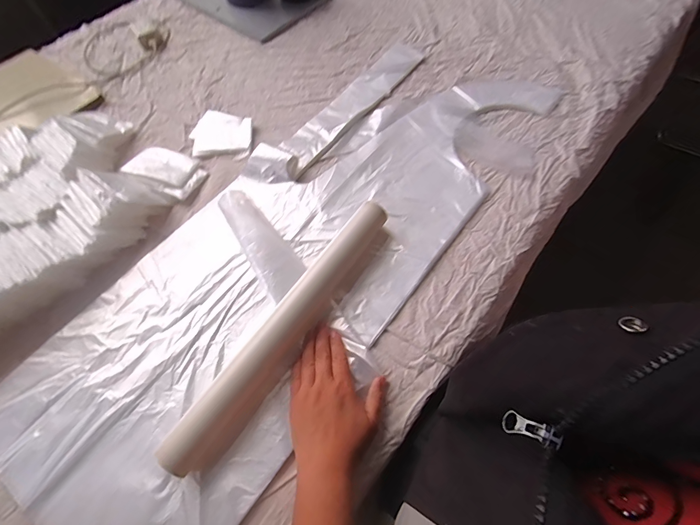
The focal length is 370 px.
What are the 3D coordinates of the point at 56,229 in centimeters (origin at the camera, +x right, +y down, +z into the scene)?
(-37.2, -4.2, 46.9)

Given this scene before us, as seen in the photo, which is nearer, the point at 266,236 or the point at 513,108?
the point at 266,236

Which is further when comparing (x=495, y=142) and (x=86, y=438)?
(x=495, y=142)

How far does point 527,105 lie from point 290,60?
0.429 metres

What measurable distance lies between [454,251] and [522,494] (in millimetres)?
326

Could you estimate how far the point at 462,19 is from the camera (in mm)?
714

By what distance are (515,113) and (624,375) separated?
21.60 inches

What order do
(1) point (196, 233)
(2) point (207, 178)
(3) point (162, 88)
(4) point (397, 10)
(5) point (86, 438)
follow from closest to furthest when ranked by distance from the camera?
(5) point (86, 438) → (1) point (196, 233) → (2) point (207, 178) → (3) point (162, 88) → (4) point (397, 10)

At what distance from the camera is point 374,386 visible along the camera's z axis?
1.285ft

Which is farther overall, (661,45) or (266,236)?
(661,45)

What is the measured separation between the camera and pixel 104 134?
0.571m

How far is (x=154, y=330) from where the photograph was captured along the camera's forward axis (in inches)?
17.31

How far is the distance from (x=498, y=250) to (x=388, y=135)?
0.794ft

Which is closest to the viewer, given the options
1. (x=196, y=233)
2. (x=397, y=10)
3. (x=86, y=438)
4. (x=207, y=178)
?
(x=86, y=438)

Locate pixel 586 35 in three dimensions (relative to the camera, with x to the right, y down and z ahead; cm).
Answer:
(42.8, -41.0, 66.8)

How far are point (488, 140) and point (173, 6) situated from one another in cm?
72.2

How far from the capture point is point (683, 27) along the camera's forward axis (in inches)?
28.01

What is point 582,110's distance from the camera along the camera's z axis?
1.947 feet

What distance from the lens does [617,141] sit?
33.83 inches

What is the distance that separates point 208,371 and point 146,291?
0.138 meters

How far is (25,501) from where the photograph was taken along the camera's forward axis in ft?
1.159

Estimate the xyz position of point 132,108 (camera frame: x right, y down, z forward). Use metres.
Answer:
(-0.377, -0.267, 0.641)

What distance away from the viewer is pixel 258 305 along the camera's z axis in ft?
1.493
